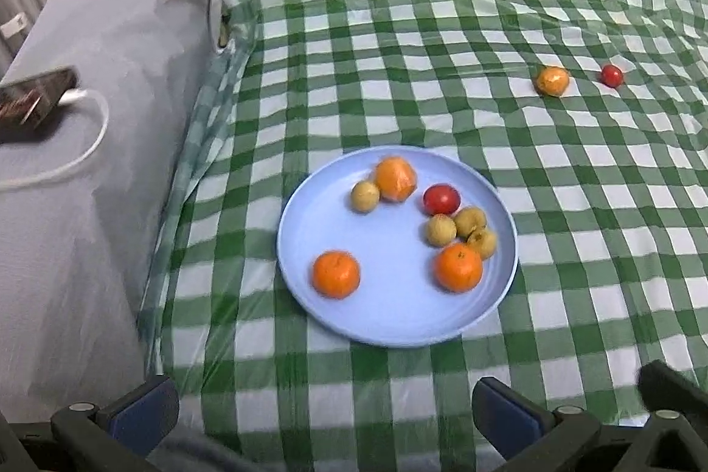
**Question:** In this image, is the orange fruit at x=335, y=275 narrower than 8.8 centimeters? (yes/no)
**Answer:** yes

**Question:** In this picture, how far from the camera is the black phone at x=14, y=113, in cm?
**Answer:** 27.6

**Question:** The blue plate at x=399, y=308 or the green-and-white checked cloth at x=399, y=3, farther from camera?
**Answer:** green-and-white checked cloth

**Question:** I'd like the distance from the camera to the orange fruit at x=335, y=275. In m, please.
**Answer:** 0.341

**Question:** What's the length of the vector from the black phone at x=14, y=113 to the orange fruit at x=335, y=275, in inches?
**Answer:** 11.4

